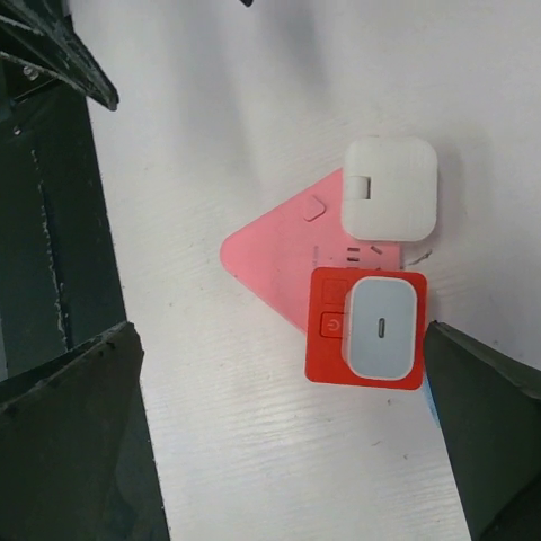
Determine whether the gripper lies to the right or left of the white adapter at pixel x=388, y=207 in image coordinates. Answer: left
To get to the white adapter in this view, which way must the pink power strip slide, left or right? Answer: right
